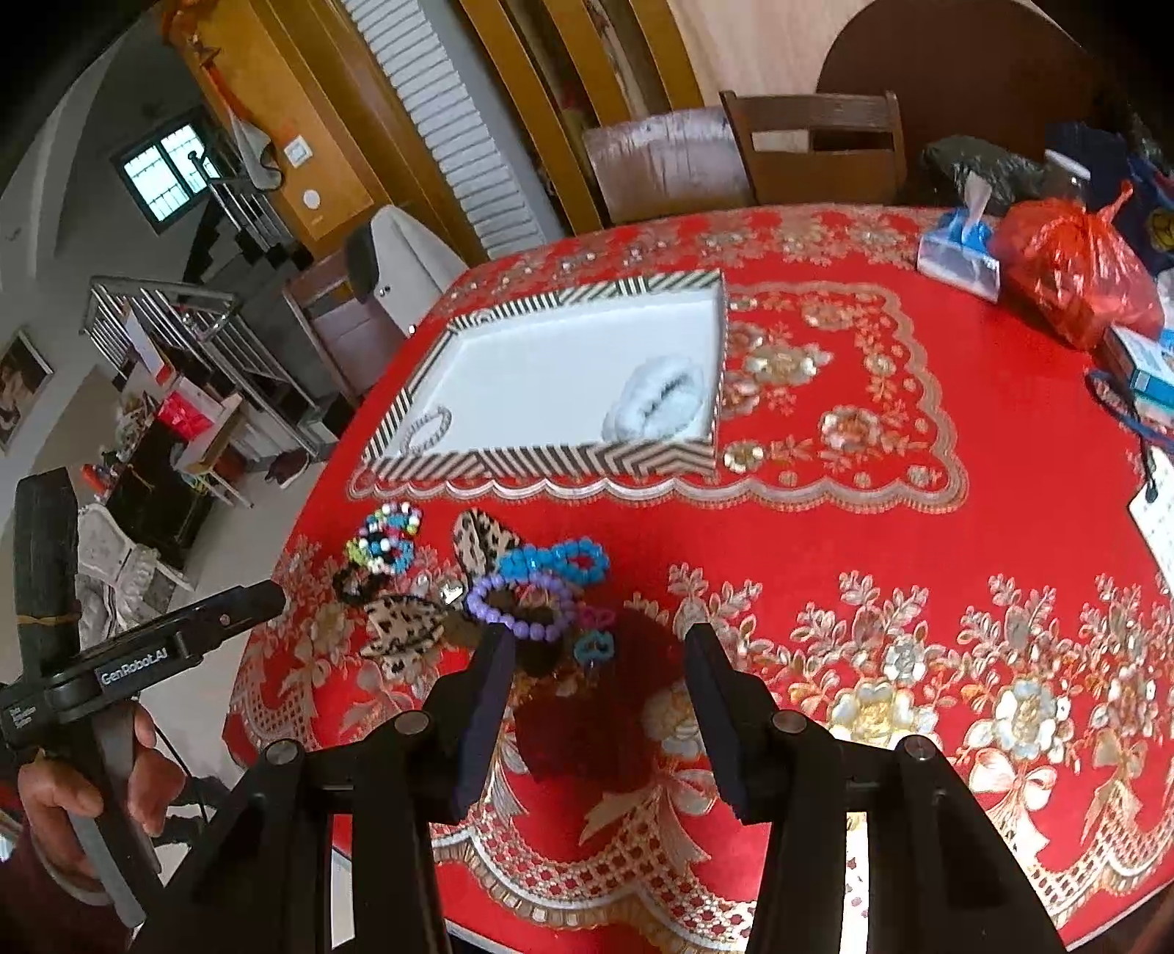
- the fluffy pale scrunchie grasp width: 53 mm.
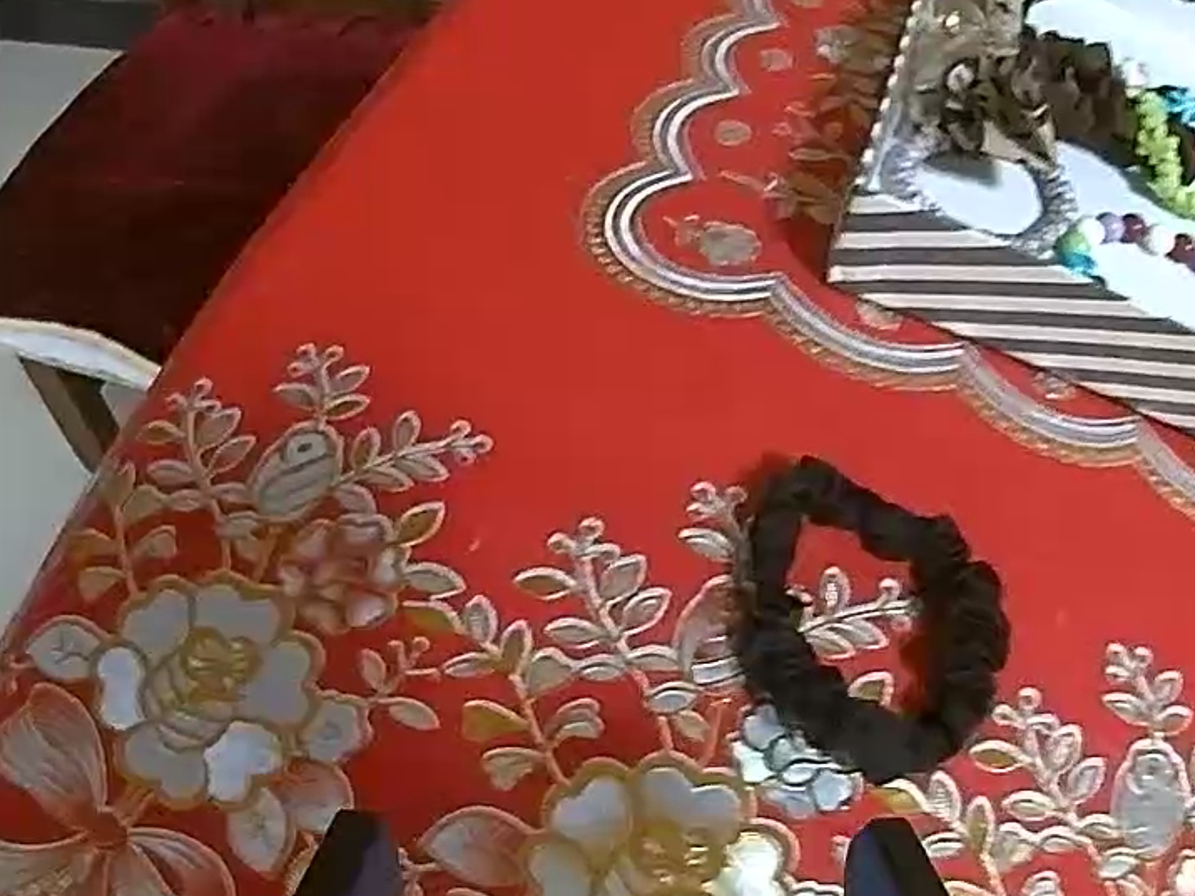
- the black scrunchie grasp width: 57 mm.
